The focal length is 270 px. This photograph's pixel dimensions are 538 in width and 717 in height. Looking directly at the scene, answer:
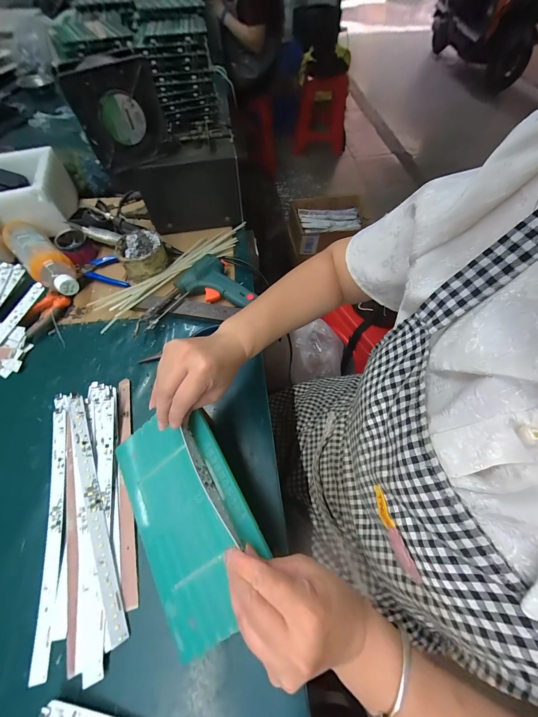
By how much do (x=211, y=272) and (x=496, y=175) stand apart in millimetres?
392

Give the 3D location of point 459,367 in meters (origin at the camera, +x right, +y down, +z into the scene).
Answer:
(0.137, 0.007, 0.194)

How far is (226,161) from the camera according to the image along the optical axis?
0.46 metres

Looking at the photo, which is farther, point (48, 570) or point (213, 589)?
point (48, 570)

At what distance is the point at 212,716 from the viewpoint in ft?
0.85

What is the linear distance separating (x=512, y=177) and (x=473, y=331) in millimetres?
107

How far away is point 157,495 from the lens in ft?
1.06

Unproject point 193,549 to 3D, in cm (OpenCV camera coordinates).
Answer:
(-8.2, 20.5, 28.7)

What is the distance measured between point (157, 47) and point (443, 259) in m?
0.70

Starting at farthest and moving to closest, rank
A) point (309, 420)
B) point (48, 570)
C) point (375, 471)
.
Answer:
point (309, 420)
point (48, 570)
point (375, 471)

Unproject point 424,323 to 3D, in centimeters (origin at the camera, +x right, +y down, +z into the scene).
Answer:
(13.4, -3.0, 23.1)

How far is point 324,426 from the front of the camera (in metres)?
0.49

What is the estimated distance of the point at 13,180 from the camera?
0.53m

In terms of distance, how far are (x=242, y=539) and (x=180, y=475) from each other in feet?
0.34

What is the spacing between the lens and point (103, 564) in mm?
306

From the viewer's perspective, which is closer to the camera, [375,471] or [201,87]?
[375,471]

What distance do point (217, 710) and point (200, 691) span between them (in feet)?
0.07

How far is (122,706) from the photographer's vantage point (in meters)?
0.26

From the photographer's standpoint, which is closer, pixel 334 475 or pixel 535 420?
pixel 535 420

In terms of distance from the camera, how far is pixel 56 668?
0.27 metres

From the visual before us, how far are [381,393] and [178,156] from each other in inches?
19.62

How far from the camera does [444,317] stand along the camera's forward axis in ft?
0.71

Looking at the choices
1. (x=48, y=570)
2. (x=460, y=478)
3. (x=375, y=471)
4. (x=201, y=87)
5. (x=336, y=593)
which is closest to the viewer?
(x=460, y=478)
